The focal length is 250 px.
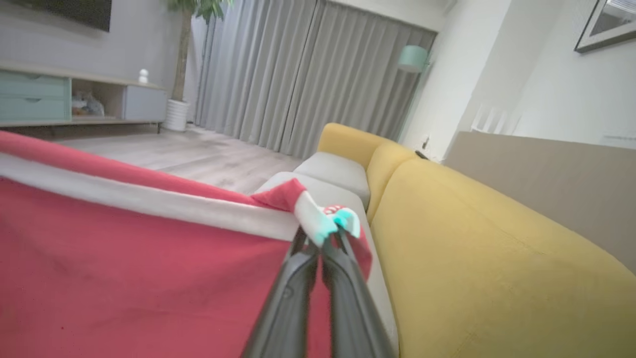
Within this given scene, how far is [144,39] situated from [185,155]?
4.561ft

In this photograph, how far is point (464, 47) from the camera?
6.019 ft

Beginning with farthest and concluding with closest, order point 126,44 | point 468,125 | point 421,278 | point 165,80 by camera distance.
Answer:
point 165,80, point 126,44, point 468,125, point 421,278

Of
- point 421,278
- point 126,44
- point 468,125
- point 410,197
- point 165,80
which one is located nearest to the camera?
point 421,278

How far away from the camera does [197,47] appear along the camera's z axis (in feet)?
10.684

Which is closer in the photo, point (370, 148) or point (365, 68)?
point (370, 148)

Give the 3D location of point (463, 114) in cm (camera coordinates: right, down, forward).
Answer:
(88.6, -51.7, 148.2)

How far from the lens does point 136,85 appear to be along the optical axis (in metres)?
2.178

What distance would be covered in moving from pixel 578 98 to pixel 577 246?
1062 mm

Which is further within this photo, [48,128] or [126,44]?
[126,44]

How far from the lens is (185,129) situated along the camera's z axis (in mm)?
3230

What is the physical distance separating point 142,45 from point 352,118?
253.2cm

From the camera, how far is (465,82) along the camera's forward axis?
1597 millimetres

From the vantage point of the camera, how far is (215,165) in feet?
7.444

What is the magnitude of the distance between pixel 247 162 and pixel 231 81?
1.539 meters

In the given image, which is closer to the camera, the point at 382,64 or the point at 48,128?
the point at 48,128

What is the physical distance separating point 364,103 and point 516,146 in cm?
263.8

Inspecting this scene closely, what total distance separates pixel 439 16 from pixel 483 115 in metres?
2.236

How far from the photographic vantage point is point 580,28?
1.086m

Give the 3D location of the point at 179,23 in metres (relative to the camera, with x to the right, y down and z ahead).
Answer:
(-1.643, -2.084, 2.816)

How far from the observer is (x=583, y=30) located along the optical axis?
1.059 m

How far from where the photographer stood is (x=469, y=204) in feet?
2.022

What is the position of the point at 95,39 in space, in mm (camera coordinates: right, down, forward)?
(-1934, -1391, 2013)
